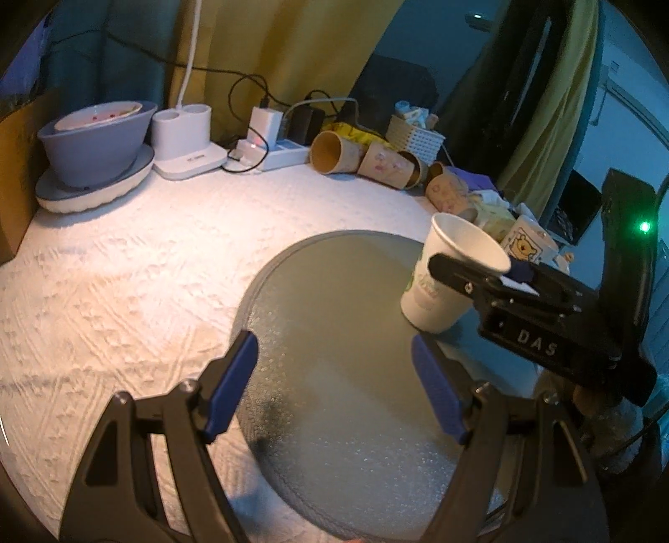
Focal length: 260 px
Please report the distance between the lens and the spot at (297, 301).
The spot at (297, 301) sits about 188 mm away.

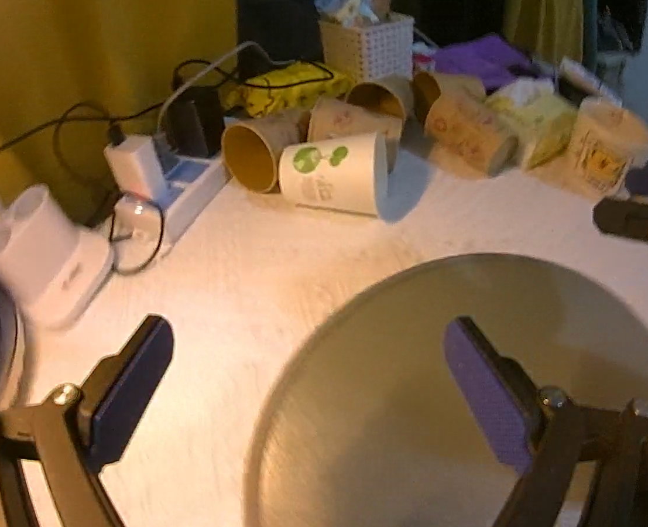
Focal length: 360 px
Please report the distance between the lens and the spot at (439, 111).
The spot at (439, 111) sits about 327 mm away.

